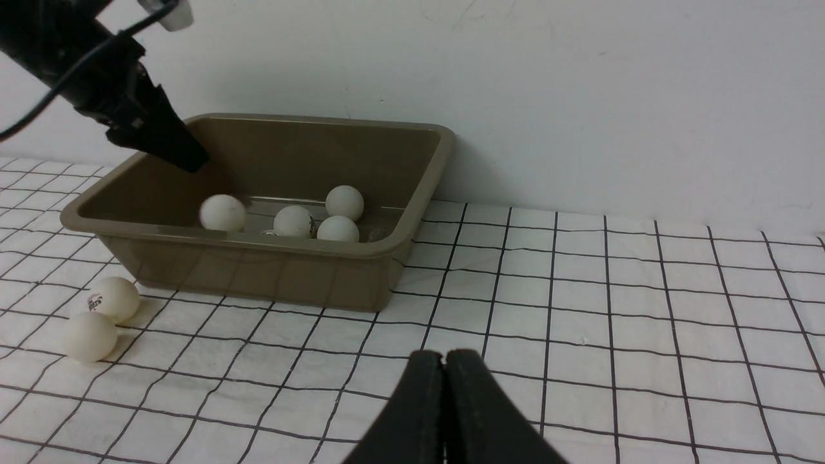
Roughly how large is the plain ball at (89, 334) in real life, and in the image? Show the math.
Physical size ~ 4.0 cm
Edge pixels: (89, 311), (89, 362)
Apparent size = 362 - 311 = 51 px
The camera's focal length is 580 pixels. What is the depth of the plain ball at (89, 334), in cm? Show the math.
Distance = focal length * physical size / apparent size = 580 * 4.0 / 51 = 45.5 cm
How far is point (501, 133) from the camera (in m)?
0.588
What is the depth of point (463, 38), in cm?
54.2
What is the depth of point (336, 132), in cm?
60.6
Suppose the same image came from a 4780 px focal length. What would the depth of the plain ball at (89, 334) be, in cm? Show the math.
Distance = focal length * physical size / apparent size = 4780 * 4.0 / 51 = 374.9 cm
